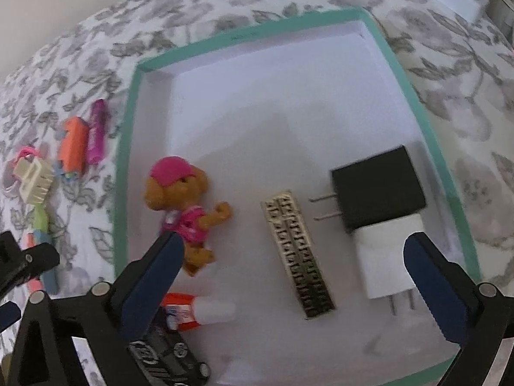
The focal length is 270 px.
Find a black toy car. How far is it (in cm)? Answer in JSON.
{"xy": [171, 360], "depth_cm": 10.9}
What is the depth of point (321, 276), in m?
0.142
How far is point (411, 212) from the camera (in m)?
0.141
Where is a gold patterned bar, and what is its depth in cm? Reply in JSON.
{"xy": [298, 254], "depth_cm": 14.9}
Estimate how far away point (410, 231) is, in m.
0.137
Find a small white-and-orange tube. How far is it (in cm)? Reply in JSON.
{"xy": [201, 311], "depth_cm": 13.7}
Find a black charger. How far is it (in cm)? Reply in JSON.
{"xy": [378, 192], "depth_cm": 14.7}
